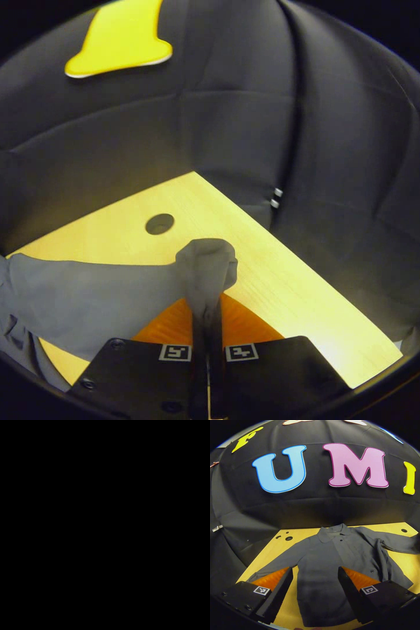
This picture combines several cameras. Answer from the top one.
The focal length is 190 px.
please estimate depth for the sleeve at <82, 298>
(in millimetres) 184 millimetres.
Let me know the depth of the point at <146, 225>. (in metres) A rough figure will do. 0.31 metres.
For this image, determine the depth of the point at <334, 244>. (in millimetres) 473 millimetres.
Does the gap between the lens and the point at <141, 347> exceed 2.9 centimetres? Yep.
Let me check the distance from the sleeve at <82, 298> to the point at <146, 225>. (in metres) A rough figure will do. 0.18 metres.
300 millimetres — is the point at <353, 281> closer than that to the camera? Nope.
